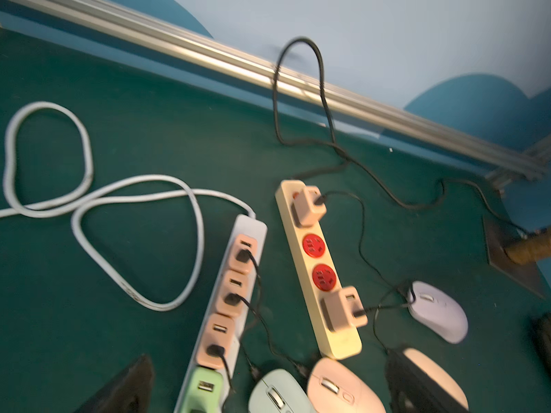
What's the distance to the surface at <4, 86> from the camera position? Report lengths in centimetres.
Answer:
32.4 cm
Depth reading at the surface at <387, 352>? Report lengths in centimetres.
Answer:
31.3 cm
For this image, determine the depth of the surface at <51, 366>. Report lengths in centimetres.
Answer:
19.6 cm
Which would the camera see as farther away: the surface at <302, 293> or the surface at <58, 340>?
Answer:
The surface at <302, 293>
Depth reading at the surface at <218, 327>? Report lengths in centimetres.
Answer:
19.9 cm
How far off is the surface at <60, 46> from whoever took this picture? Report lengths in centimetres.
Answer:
39.6 cm
